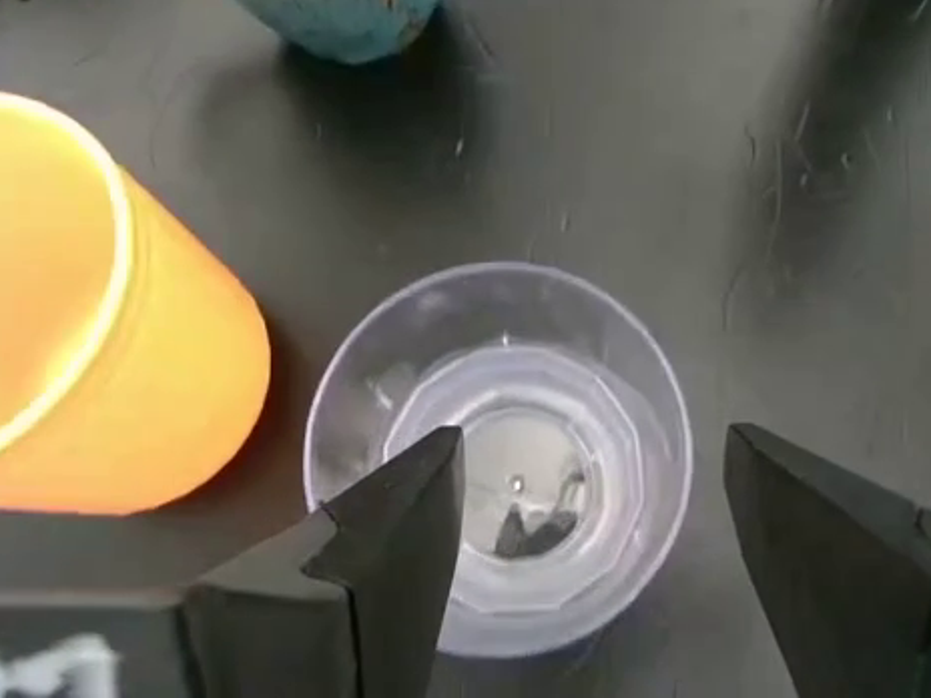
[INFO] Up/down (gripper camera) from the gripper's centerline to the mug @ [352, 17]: Up.
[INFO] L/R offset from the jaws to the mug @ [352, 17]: Left: 2.8 inches.
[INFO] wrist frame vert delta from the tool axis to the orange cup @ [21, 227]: Up: 0.9 inches.
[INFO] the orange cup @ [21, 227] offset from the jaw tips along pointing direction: 2.9 inches.
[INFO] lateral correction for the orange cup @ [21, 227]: Left.
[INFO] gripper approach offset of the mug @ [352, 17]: 5.6 inches.
